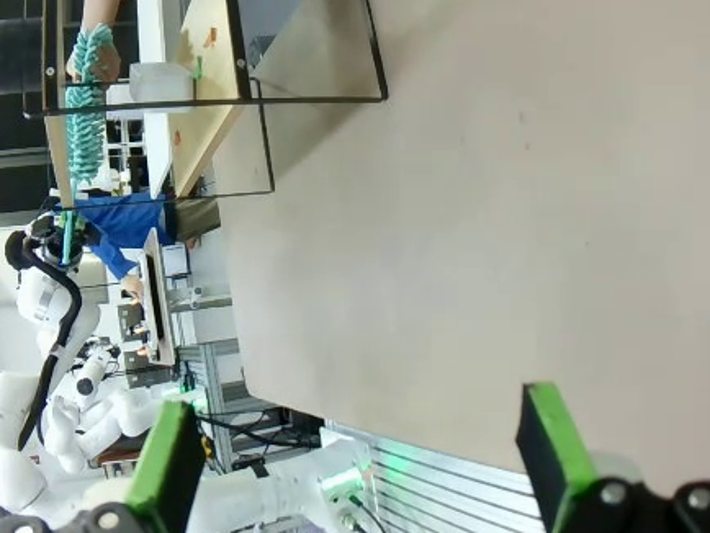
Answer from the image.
Prompt: In this image, which is closer: the surface at (401, 139) or the surface at (612, 517)? Answer in JSON.
Response: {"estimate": "surface at (612, 517)"}

Prompt: Depth to the surface at (563, 295), please. I need it in inches. Answer in JSON.
Response: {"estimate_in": 16.3}

Prompt: What's the depth of the surface at (272, 352) in this frame? I need it in inches. Answer in JSON.
Response: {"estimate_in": 42.2}

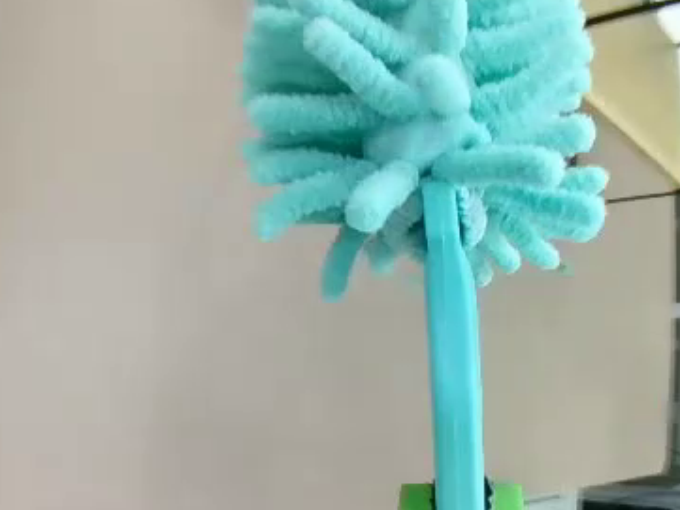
Prompt: In this image, which is closer: the surface at (145, 153) or the surface at (652, 228)? Answer in JSON.
Response: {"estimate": "surface at (145, 153)"}

Prompt: Depth to the surface at (507, 471), please. I need it in inches. Answer in JSON.
Response: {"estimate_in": 28.0}

Prompt: What's the depth of the surface at (486, 499) in this frame? I need it in inches. Answer in JSON.
Response: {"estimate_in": 4.9}

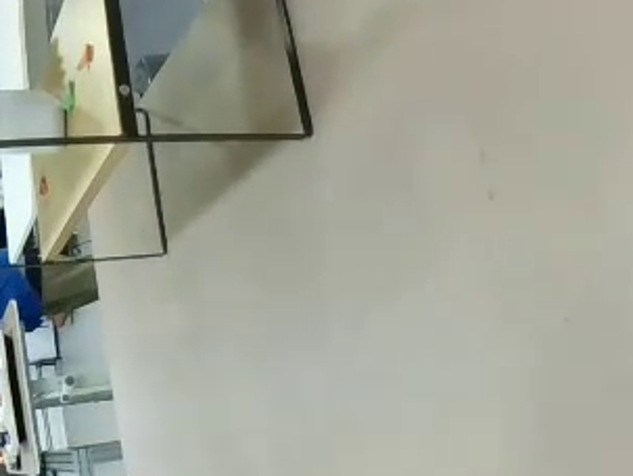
Prompt: In this image, which is closer: the surface at (416, 322) or the surface at (21, 393)? Answer in JSON.
Response: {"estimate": "surface at (416, 322)"}

Prompt: Depth to the surface at (303, 157), please. I need it in inches. Answer in JSON.
Response: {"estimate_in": 25.1}

Prompt: What's the depth of the surface at (374, 84) in this frame? I need it in inches. Answer in JSON.
Response: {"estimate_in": 21.2}

